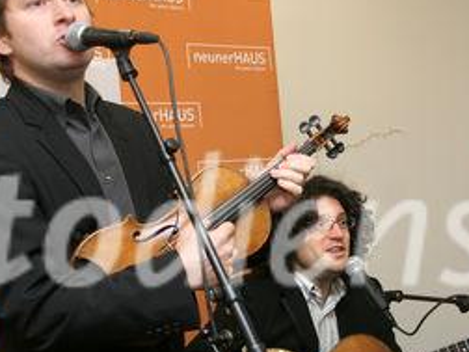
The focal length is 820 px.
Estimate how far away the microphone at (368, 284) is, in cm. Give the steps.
Opposite edges: (352, 255), (386, 309)
Real size parallel to the image plane ~ 21.9 cm
Size in pixels = sqrt((386 - 352)**2 + (309 - 255)**2) = 64 px
Distance from the camera = focal length * real size / size in pixels = 820 * 21.9 / 64 = 280.6 cm
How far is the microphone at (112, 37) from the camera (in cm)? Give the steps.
Opposite edges: (64, 37), (159, 37)
Real size parallel to the image plane ~ 16.1 cm
Size in pixels = 159 - 64 = 95 px
Distance from the camera = focal length * real size / size in pixels = 820 * 16.1 / 95 = 139.0 cm
